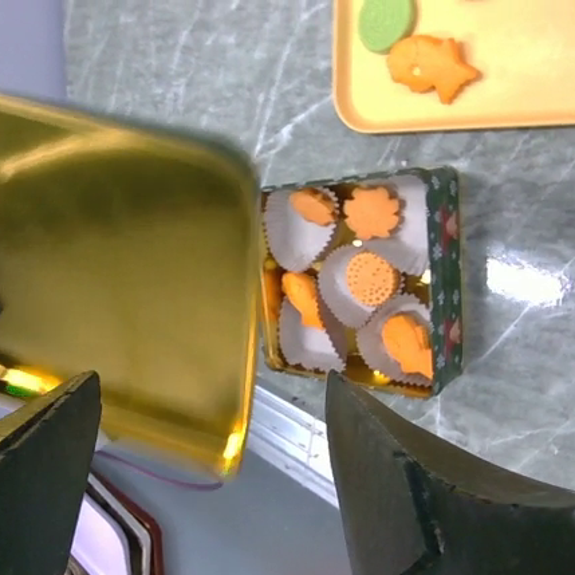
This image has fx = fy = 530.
**Question:** Flicking between left and right images of a stereo camera here, which would appear to jump more: the tin lid or the orange cookie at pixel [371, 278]?
**Answer:** the tin lid

**Question:** Which would a tape measure from the camera show a smaller reading for, the orange cookie or the tin lid?
**Answer:** the tin lid

**Question:** Would shifting the gripper slightly leftward, as seen by the camera, bring it nearer to the tin lid?
**Answer:** yes

**Question:** If I widen the canvas only on the side where the orange cookie lies relative to the gripper, do I extend the left or right edge?
**Answer:** right

**Question:** Scanning the camera image from right to left, does the tin lid show up later than the gripper?
**Answer:** yes

**Question:** After a vertical cut through the gripper's center, which piece, right or left, should I keep to get rid of the orange cookie?
**Answer:** left

